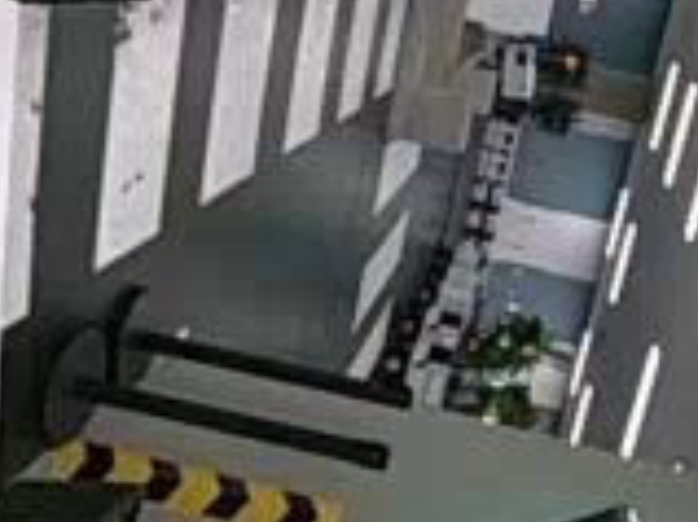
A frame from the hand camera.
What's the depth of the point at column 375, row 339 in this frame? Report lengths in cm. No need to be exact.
875 centimetres
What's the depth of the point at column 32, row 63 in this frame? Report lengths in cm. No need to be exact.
213 centimetres
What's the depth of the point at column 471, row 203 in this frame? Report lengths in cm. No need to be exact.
1518 centimetres
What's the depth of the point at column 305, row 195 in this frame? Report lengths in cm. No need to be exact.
481 centimetres
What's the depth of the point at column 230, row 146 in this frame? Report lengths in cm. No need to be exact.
353 centimetres
